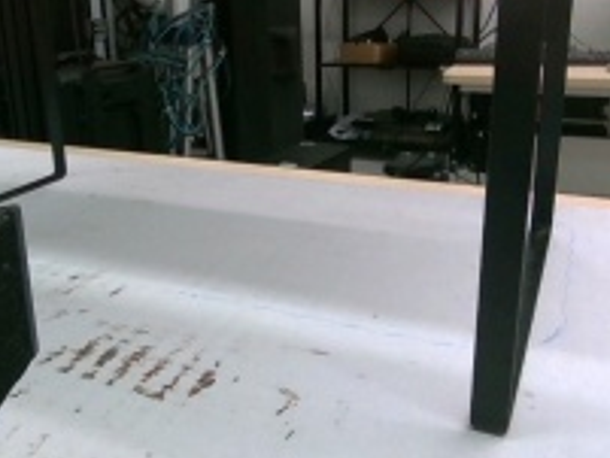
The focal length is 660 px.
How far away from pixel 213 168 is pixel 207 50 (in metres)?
2.007

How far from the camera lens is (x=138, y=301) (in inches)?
12.13

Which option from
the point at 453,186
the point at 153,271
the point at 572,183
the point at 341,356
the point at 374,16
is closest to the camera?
the point at 341,356

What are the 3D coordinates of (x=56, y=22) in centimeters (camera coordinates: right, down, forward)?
(-83.6, -69.3, 214.7)

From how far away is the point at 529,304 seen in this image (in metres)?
0.299

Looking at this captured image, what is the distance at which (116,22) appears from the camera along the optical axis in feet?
8.650

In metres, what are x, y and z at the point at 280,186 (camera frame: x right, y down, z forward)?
(-0.018, -0.031, 0.480)

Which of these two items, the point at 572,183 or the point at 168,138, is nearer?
the point at 572,183

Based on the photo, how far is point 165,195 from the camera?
0.465m

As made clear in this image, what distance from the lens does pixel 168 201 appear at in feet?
1.490

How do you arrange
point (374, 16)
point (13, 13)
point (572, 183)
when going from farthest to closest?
point (374, 16) > point (572, 183) > point (13, 13)

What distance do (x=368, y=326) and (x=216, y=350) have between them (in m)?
0.066

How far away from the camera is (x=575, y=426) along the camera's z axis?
0.222 meters

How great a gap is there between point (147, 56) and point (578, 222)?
2147 millimetres

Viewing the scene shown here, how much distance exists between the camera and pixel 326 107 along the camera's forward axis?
3.538m

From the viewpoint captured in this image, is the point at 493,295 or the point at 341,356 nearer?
the point at 493,295

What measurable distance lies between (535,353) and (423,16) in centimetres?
312.4

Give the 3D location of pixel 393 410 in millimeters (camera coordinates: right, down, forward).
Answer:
(30, 62, 230)

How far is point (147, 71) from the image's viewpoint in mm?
2166

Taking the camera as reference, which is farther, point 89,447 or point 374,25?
point 374,25

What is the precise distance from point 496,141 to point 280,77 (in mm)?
2432

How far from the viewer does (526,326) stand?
28.1 cm

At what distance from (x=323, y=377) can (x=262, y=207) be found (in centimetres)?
20.2
